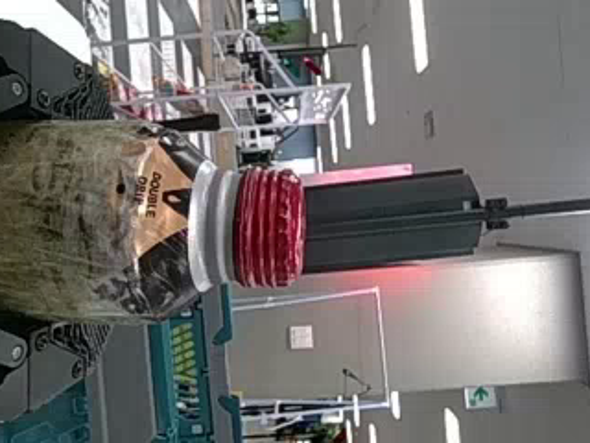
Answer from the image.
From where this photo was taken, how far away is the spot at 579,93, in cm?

226.0 cm

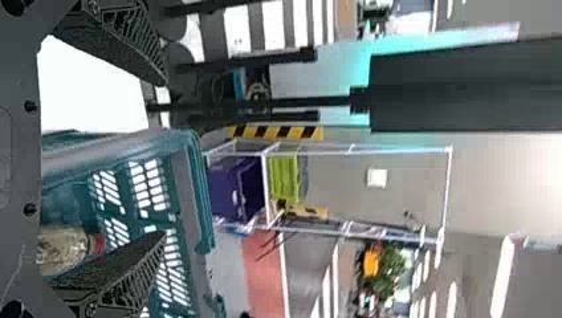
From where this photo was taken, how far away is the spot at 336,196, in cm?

217.3 cm

